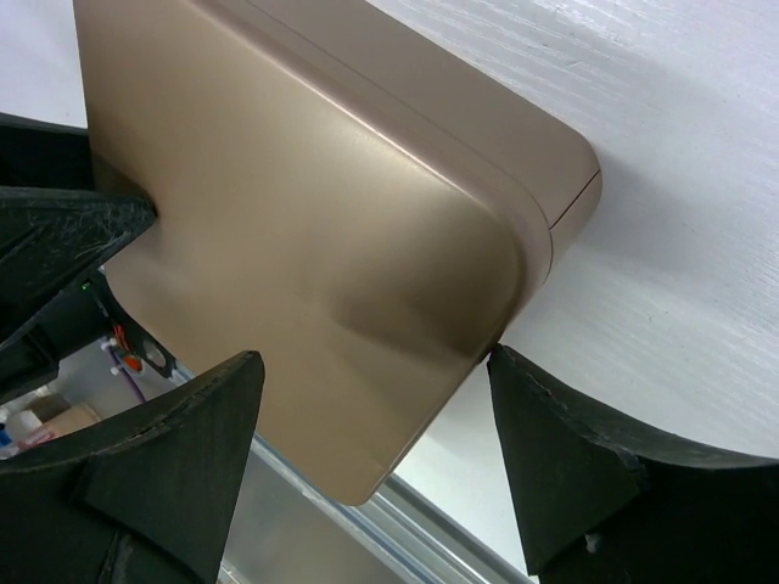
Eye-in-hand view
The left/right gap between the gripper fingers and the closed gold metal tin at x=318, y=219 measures 0.016 m left.
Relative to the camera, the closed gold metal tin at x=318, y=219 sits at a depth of 0.143 m.
